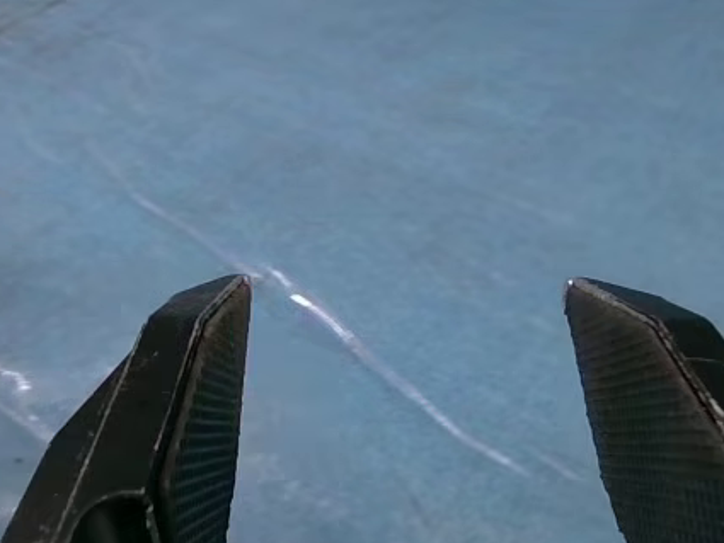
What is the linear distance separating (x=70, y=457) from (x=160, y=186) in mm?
181

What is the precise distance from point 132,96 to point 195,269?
0.114 meters

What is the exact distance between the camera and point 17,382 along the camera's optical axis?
180 millimetres

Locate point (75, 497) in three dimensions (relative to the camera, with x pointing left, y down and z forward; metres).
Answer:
(0.026, 0.020, 0.061)

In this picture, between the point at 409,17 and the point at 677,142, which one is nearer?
the point at 677,142

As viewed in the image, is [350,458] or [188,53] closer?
[350,458]

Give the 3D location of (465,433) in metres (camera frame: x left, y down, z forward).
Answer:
(-0.025, 0.038, 0.164)

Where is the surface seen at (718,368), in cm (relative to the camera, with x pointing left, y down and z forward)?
(-3.8, 1.0, 7.4)

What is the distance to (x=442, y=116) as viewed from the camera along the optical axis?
0.827 feet

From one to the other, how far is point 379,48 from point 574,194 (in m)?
0.120

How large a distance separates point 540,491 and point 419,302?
0.060m

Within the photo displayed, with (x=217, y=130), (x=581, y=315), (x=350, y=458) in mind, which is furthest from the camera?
(x=217, y=130)

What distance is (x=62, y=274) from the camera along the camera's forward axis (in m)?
0.208

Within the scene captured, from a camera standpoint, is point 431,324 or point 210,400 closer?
point 210,400

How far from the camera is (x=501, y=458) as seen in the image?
0.522 ft

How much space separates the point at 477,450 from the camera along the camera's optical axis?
16.1 centimetres

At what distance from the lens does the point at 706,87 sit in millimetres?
254

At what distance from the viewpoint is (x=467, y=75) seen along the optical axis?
0.271 metres

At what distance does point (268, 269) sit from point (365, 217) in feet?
0.119

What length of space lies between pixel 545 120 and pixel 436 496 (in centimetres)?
14.8

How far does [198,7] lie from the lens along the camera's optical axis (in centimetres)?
33.6

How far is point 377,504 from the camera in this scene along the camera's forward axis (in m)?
0.153

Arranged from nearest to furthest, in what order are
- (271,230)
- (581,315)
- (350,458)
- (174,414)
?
(174,414), (581,315), (350,458), (271,230)
